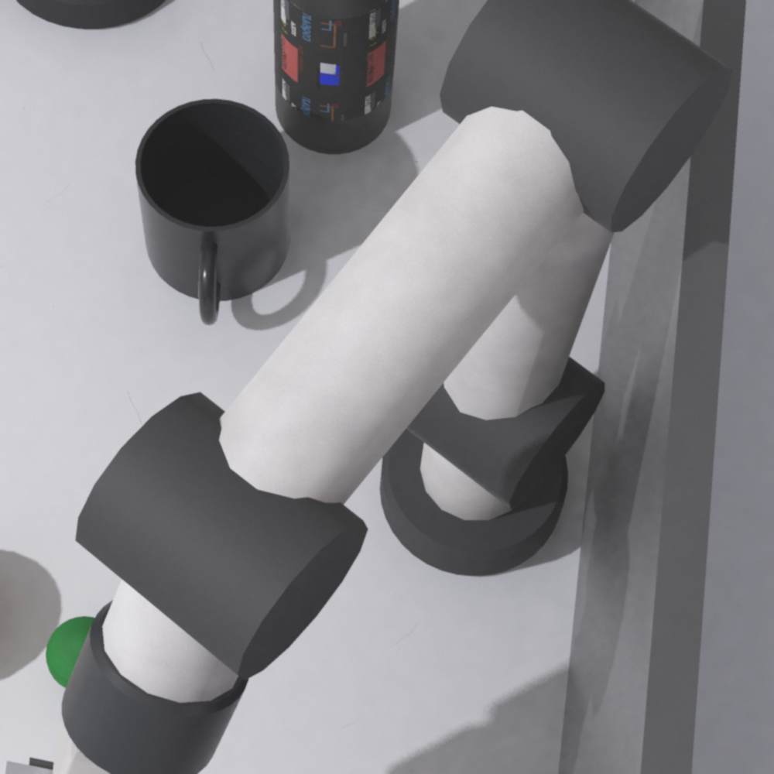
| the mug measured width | 0.09 m. |
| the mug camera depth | 1.28 m. |
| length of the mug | 0.13 m. |
